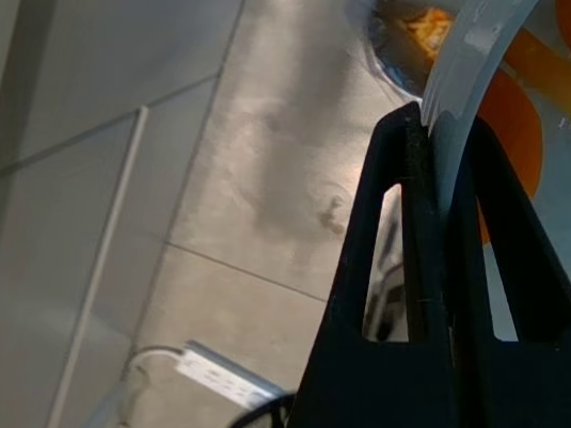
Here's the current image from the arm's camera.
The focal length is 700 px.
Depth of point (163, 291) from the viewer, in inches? 55.0 inches
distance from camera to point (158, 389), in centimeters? 147.1 centimeters
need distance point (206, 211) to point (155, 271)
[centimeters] 14.2 centimeters
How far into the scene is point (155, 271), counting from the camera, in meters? 1.280 meters
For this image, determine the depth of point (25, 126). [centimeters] 55.4 centimeters
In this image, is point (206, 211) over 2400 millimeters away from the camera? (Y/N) N
